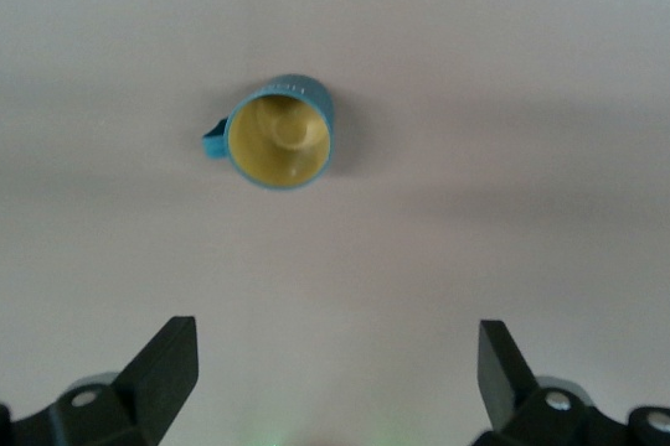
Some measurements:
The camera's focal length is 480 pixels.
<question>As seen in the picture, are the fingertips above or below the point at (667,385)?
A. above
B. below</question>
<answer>A</answer>
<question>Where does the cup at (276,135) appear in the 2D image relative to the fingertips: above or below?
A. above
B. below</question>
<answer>A</answer>
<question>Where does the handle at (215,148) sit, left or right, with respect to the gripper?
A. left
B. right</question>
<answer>A</answer>
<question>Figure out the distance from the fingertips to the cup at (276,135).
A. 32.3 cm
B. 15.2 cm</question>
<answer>A</answer>
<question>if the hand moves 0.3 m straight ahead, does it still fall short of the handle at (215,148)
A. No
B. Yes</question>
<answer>A</answer>
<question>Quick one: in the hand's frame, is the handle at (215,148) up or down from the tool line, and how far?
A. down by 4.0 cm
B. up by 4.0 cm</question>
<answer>B</answer>
